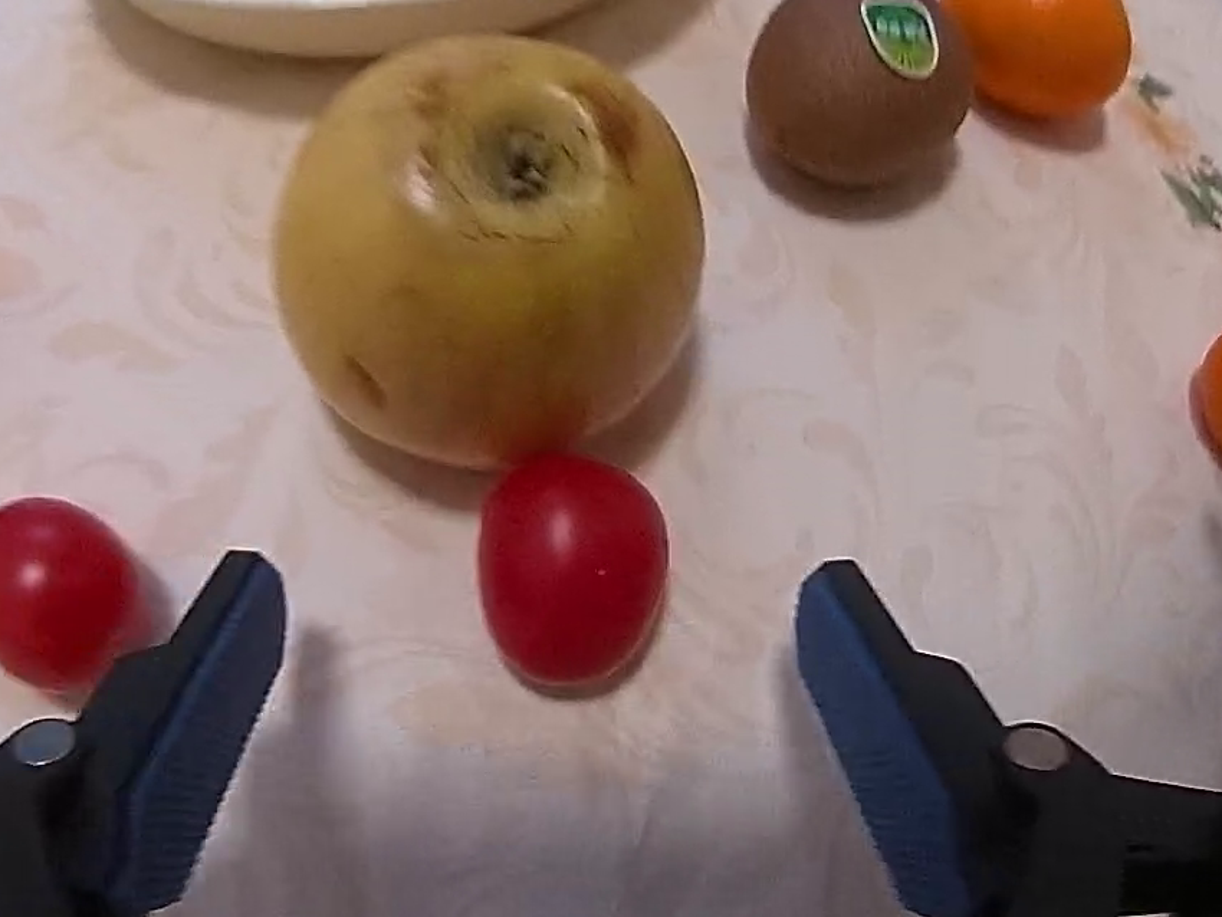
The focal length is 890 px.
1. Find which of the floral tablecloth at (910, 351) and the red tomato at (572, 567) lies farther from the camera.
The floral tablecloth is farther.
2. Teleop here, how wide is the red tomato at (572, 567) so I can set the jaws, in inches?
roughly 1.1 inches
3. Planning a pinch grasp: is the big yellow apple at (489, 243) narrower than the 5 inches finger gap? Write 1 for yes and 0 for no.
1
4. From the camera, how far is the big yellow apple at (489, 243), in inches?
Close to 4.6 inches.
